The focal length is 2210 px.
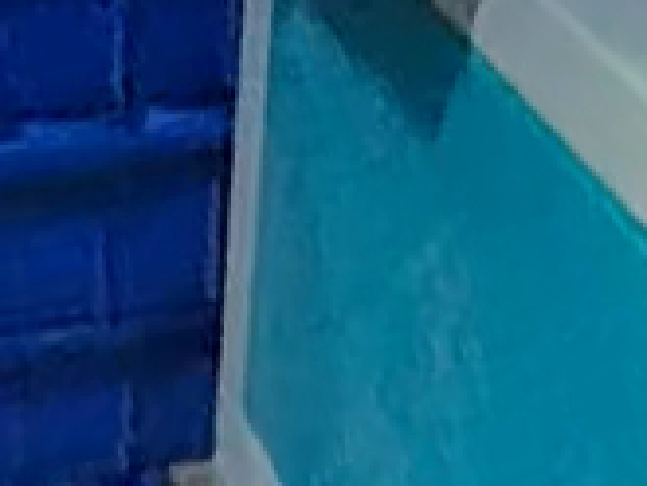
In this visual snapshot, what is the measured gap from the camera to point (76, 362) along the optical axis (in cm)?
110.2

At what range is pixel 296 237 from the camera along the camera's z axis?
976 millimetres

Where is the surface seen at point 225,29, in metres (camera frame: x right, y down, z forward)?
(-0.045, -0.098, 1.018)

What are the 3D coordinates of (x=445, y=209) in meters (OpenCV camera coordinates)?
(0.047, -0.013, 0.851)

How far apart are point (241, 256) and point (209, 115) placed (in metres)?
0.076

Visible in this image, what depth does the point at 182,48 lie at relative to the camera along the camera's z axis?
104.1cm

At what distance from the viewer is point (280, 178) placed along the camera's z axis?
3.204 ft

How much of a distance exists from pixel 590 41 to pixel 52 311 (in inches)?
15.65

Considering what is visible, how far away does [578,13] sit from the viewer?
751 millimetres

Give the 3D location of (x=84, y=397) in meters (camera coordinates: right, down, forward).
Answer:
(-0.116, 0.075, 1.112)

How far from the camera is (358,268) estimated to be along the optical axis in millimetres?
927

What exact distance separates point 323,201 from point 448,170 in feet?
0.391

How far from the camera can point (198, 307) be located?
1.100m

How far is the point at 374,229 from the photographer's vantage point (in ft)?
2.934

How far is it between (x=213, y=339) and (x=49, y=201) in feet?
0.415

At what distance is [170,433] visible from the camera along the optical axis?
1.150m
